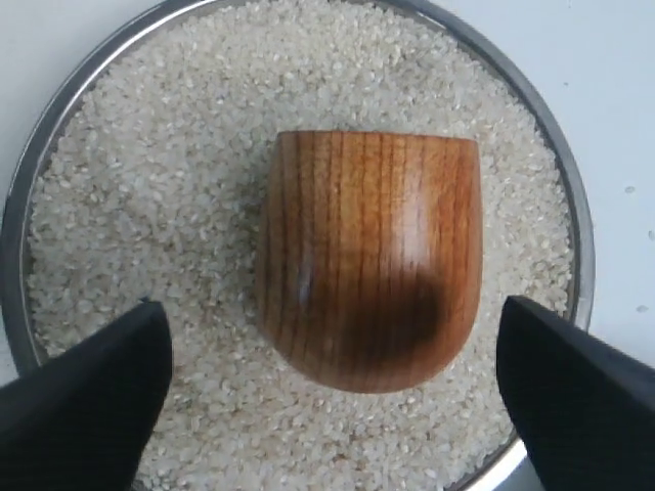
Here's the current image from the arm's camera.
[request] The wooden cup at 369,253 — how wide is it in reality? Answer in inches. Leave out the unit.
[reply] 2.8
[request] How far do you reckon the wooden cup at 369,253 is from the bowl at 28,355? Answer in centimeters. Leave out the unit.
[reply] 13.5
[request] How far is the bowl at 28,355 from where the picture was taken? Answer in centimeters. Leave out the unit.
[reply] 18.6
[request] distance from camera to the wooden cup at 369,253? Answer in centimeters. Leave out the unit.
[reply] 14.0
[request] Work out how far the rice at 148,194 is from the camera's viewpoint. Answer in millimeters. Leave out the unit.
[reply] 195
